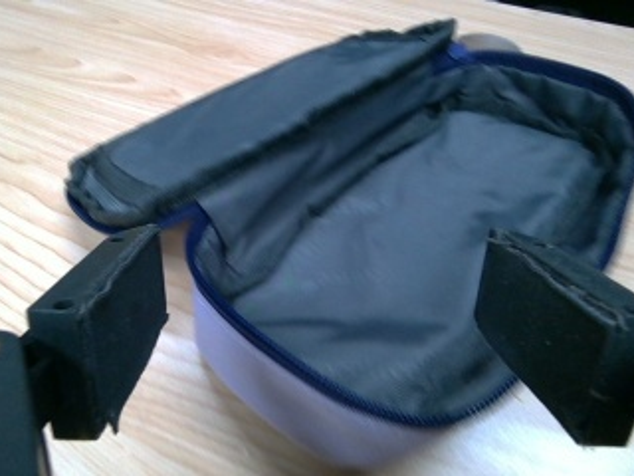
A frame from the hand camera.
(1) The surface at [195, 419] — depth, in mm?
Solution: About 154 millimetres.
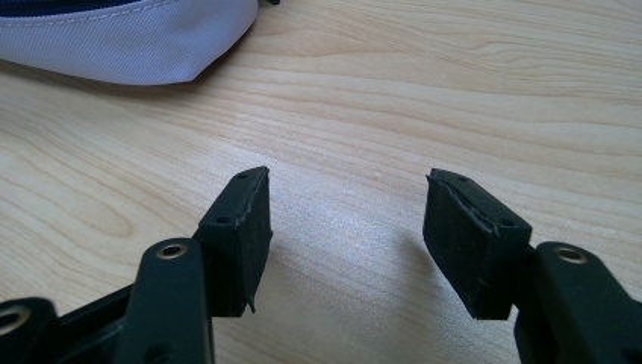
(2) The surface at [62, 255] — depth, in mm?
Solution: About 114 millimetres.
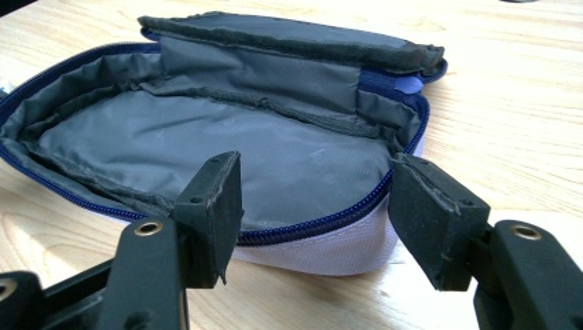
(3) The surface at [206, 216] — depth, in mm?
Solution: About 68 millimetres.
